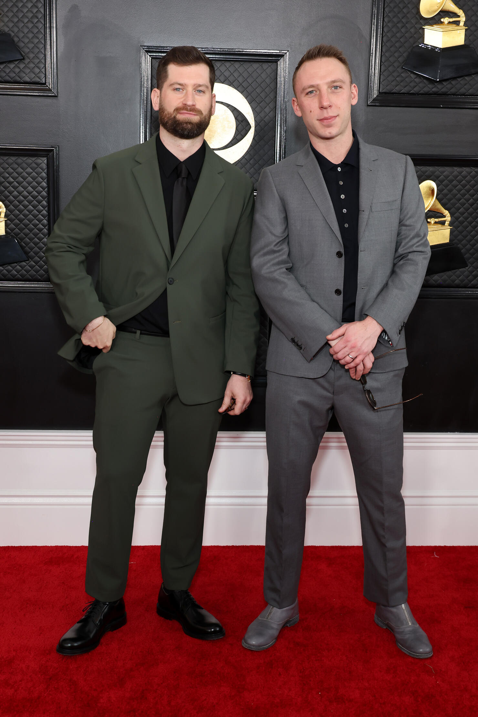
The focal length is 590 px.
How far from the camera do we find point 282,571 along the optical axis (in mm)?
2176

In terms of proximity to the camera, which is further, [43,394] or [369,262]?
[43,394]

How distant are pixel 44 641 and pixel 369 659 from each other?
117 centimetres

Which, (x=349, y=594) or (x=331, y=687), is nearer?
(x=331, y=687)

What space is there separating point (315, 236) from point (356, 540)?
165cm

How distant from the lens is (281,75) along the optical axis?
263cm

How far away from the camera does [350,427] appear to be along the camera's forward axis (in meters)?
2.10

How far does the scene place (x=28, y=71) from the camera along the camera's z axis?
8.47 feet

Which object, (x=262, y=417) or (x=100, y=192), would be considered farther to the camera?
(x=262, y=417)

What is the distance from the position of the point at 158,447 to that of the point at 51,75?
5.78ft

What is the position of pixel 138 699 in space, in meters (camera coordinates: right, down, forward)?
(-0.32, 1.08, 1.86)

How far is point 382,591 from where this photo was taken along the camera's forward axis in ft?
7.09

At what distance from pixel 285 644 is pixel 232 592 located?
407mm

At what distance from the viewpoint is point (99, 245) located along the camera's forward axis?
9.19 ft

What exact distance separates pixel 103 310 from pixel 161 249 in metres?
0.30

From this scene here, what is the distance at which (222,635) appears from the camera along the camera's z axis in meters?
2.17

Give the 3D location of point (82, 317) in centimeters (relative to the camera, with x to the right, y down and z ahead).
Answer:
(-54, -14, 204)

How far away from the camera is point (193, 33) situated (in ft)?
8.52

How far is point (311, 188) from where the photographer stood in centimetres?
206

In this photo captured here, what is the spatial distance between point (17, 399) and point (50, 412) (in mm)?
165

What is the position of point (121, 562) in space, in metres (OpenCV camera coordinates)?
(-0.43, 0.75, 2.15)
